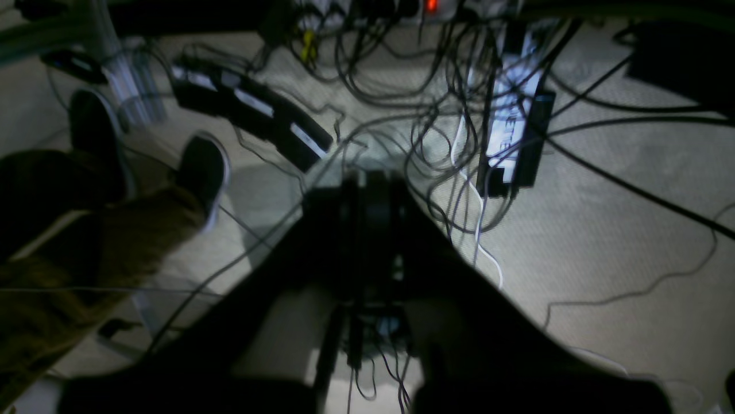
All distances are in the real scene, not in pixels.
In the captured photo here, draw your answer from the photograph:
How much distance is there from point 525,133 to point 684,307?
2.117 feet

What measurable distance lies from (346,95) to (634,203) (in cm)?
65.8

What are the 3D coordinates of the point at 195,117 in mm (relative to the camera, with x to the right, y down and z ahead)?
(-397, -206, 693)

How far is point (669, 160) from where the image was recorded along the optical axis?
0.611m

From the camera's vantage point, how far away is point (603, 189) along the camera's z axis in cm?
66.8

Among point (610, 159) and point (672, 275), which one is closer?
point (610, 159)

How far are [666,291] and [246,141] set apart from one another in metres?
1.067

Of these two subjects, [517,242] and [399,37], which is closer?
[399,37]

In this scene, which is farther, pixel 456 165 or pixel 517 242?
pixel 517 242

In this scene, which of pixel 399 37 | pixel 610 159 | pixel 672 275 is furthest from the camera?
pixel 672 275

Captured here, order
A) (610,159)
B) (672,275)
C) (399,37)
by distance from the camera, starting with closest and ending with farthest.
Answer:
(399,37)
(610,159)
(672,275)

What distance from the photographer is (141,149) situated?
75.4 cm

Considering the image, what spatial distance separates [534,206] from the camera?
705 mm

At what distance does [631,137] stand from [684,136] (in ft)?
0.302

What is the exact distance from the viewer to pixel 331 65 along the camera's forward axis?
1.980ft

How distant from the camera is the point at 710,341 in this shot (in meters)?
0.795

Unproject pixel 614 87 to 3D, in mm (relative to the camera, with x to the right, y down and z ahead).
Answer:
(442, -224, 567)

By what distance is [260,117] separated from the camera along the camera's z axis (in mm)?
636

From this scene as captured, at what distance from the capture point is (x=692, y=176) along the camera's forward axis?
618 mm

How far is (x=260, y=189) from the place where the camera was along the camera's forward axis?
2.480 ft

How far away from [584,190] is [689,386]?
2.402ft

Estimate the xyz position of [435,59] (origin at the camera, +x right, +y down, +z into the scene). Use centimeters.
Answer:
(11.3, -27.5, 56.8)

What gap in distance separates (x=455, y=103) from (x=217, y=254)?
2.398 feet
